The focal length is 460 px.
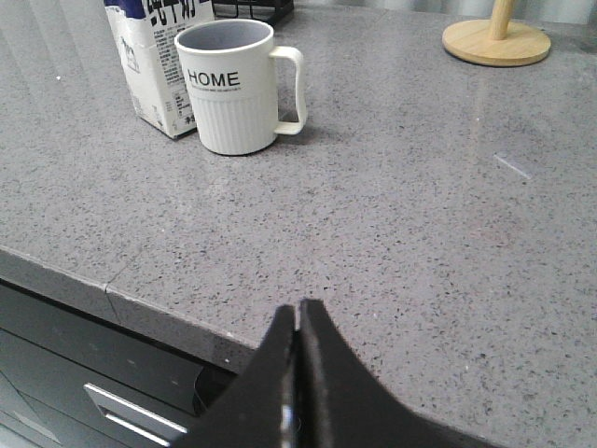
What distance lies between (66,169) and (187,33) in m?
0.162

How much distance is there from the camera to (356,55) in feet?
1.942

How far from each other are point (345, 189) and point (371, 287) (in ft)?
0.347

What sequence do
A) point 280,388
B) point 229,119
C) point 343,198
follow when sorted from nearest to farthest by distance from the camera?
point 280,388 → point 343,198 → point 229,119

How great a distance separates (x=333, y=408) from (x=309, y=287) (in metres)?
0.224

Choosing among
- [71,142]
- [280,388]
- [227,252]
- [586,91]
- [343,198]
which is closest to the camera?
[280,388]

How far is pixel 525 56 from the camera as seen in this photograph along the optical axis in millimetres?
534

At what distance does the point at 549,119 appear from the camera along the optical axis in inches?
17.46

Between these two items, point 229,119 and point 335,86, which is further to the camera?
point 335,86

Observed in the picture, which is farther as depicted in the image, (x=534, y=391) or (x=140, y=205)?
(x=140, y=205)

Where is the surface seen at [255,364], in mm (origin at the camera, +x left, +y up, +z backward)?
(7, -28, -84)

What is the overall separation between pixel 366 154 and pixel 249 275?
0.171 metres

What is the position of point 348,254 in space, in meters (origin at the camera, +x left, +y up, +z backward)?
(-0.036, -0.028, -0.315)

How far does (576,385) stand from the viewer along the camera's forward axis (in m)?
0.236

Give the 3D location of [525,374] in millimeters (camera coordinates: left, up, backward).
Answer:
(-120, -84, -241)

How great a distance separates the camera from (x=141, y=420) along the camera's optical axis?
485 millimetres

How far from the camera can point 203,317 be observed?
0.916 ft

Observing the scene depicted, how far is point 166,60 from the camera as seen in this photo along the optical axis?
1.308 feet

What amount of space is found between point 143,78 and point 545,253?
354mm

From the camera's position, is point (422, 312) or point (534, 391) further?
point (422, 312)

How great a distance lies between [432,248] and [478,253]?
2.9 cm

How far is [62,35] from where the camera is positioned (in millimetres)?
703

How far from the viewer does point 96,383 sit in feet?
1.535
